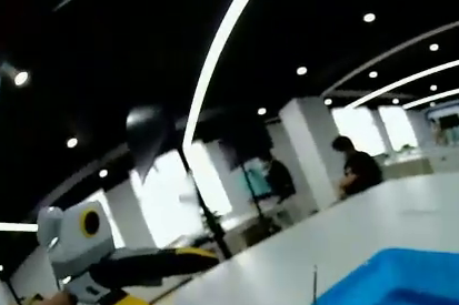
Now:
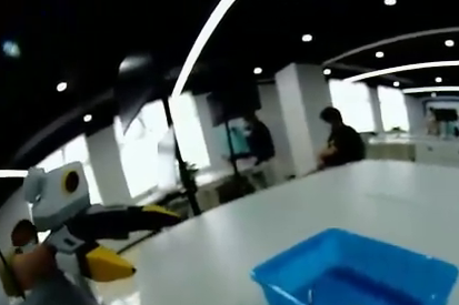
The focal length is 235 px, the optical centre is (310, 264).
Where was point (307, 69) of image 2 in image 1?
[308, 102]
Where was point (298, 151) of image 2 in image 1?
[316, 185]
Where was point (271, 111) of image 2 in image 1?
[284, 148]
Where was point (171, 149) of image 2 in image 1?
[193, 198]
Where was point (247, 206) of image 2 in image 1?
[280, 243]
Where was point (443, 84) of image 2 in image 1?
[439, 91]
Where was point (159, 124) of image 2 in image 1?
[177, 176]
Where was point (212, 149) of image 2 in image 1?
[233, 194]
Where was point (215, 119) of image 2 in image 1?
[230, 164]
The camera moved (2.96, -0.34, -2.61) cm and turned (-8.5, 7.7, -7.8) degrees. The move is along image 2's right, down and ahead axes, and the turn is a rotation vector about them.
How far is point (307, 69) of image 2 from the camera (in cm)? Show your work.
Match in image 1: (308, 102)
Lens distortion: too large to triangulate
Estimated depth ≈ 296.2 cm
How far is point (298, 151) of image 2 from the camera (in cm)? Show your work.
Match in image 1: (316, 185)
Lens distortion: too large to triangulate
Estimated depth ≈ 387.6 cm
